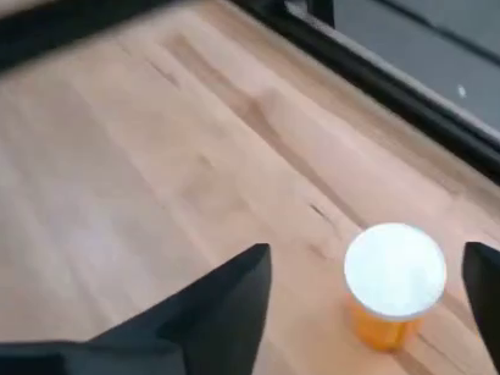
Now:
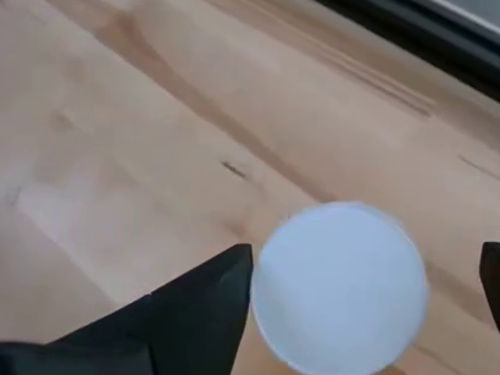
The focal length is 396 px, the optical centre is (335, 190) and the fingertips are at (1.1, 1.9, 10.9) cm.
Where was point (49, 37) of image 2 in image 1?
[202, 107]
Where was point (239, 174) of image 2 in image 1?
[320, 213]
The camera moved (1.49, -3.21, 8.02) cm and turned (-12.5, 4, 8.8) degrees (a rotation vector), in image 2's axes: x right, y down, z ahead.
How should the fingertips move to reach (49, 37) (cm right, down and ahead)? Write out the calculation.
Match in image 1: (202, 107)
Lens distortion: small
With the camera's turn undone = (202, 107) rotated by (12.5, -4, -8.8) degrees = (141, 34)
Shift in x = 141 - 49 = 92 px
Pixels from centre = 141 - 335 = -194 px
Depth = (focal length · move right - pixels from centre · move ahead) / shift = (396 · 1.49 - (-194) · 8.02) / 92 = (590.04 - (-1555.88)) / 92 = 2145.92 / 92 = 23.3 cm
Right of the camera ≈ -17.1 cm
Down from the camera ≈ -9.2 cm
Offset = (right, down, depth) - fingertips = (-17.1, -9.2, 23.3) - (1.1, 1.9, 10.9) = (-18.2, -11.1, 12.4) cm
Between the fingers? no
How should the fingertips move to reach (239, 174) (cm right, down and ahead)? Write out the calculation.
Match in image 1: (320, 213)
Lens distortion: small
With the camera's turn undone = (320, 213) rotated by (12.5, -4, -8.8) degrees = (289, 130)
Shift in x = 289 - 239 = 50 px
Pixels from centre = 289 - 335 = -46 px
Depth = (focal length · move right - pixels from centre · move ahead) / shift = (396 · 1.49 - (-46) · 8.02) / 50 = (590.04 - (-368.92)) / 50 = 958.96 / 50 = 19.2 cm
Right of the camera = (x - centre x) · depth / focal length = (239 - 335) · 19.2 / 396 = -4.7 cm
Down from the camera = (y - centre y) · depth / focal length = (174 - 190) · 19.2 / 396 = -0.8 cm
Offset = (right, down, depth) - fingertips = (-4.7, -0.8, 19.2) - (1.1, 1.9, 10.9) = (-5.8, -2.7, 8.3) cm
Between the fingers? no
